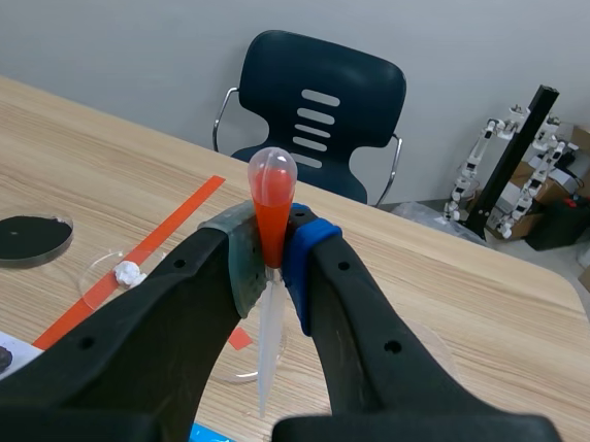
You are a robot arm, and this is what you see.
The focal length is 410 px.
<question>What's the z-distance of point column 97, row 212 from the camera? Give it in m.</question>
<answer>0.481 m.</answer>
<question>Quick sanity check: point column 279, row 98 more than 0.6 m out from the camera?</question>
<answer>Yes.</answer>
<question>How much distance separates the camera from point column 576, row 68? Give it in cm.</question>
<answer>153.4 cm.</answer>
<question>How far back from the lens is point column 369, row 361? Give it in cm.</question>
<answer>6.3 cm.</answer>
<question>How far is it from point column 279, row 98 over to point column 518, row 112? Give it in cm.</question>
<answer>100.8 cm.</answer>
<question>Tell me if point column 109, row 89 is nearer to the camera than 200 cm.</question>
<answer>Yes.</answer>
